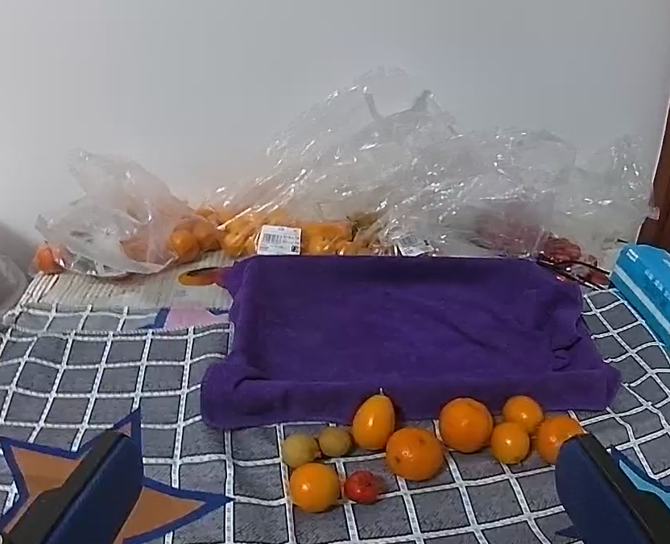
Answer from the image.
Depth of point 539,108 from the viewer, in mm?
649mm

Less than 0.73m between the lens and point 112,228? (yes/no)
Yes

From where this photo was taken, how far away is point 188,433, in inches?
14.0in

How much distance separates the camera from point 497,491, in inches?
12.8in

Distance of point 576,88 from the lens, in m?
0.637m

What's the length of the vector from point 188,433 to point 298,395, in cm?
9.1cm

